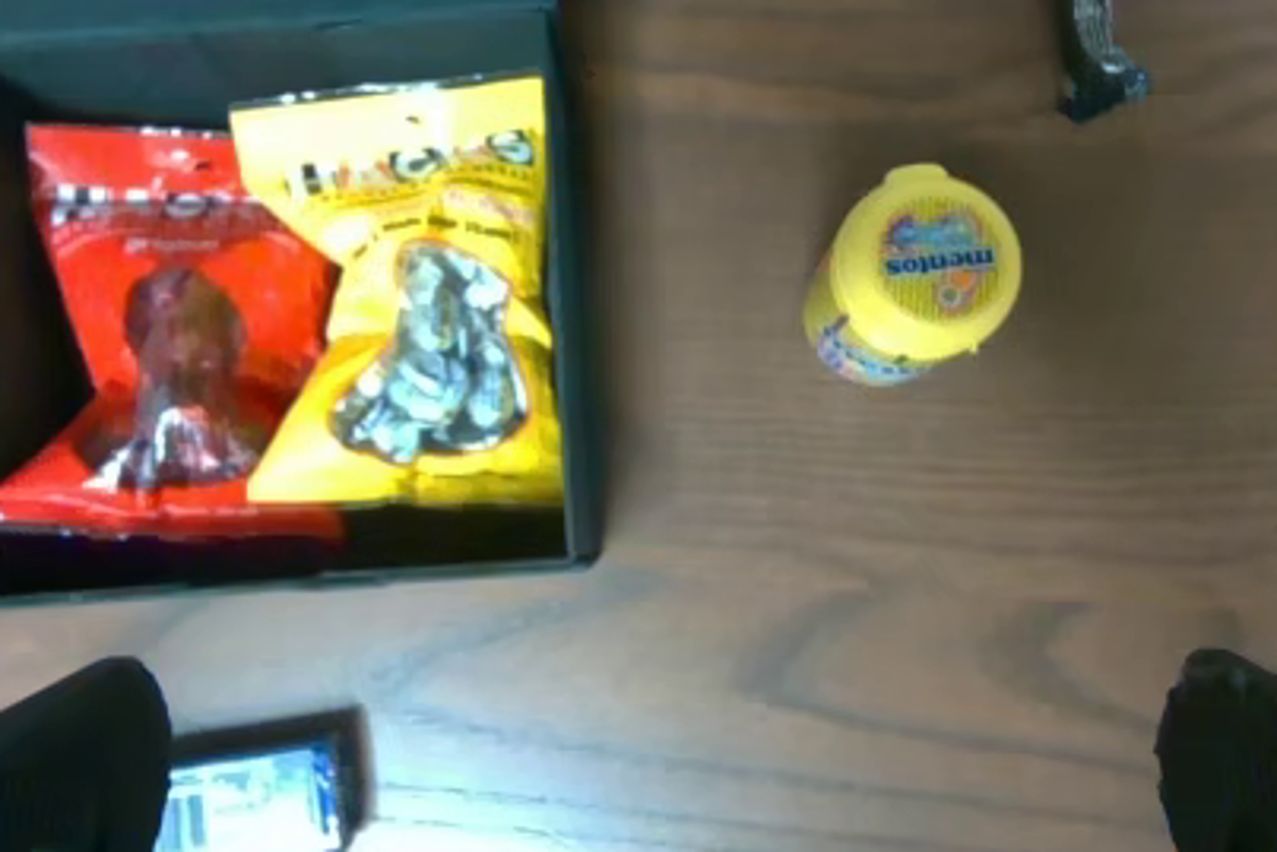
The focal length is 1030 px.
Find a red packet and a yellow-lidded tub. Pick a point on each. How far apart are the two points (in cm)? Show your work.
Red packet: pixel (198, 286), depth ≈ 34.9 cm
Yellow-lidded tub: pixel (923, 267), depth ≈ 30.7 cm
Gap across the image ≈ 23.6 cm
Depth gap = 34.9 − 30.7 = 4.2 cm
Distance = √(gap across the image² + depth gap²) = √(23.6² + 4.2²) = 24.0 cm
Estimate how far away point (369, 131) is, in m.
0.366
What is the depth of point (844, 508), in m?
0.386
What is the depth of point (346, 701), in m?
0.375
